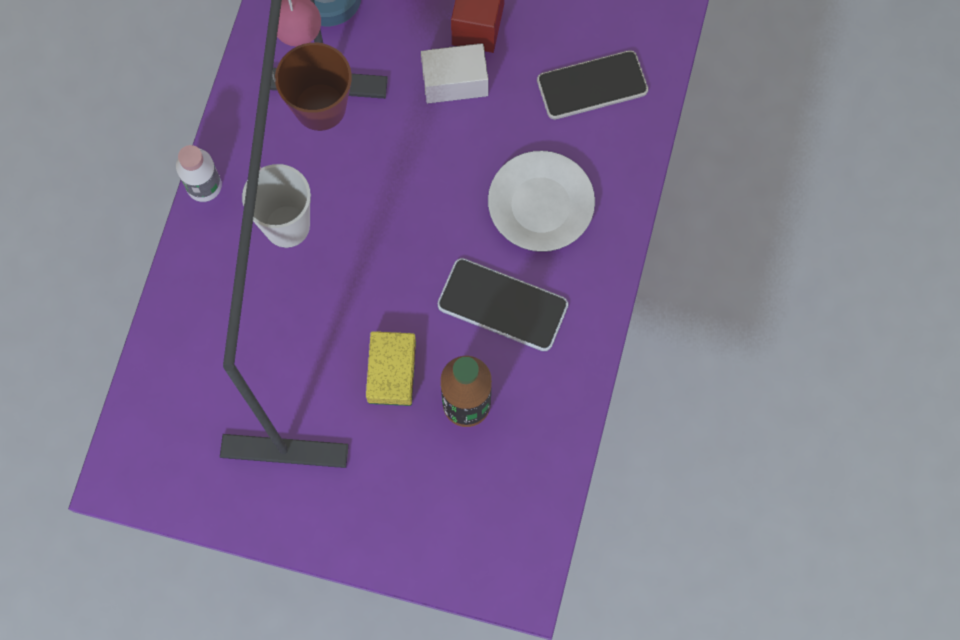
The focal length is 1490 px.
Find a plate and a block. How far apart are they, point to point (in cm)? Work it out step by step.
Plate: at (541, 201), depth ≈ 197.5 cm
Block: at (454, 73), depth ≈ 197.2 cm
Gap in the image plane ≈ 20.5 cm
Depth gap = 197.5 - 197.2 = 0.3 cm
Distance = sqrt(gap in the image plane^2 + depth gap^2) = sqrt(20.5^2 + 0.3^2) = 20.5 cm
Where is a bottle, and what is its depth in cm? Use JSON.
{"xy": [198, 173], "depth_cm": 190.2}
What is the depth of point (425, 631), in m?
2.60
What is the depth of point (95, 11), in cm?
292.6
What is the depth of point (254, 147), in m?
1.51
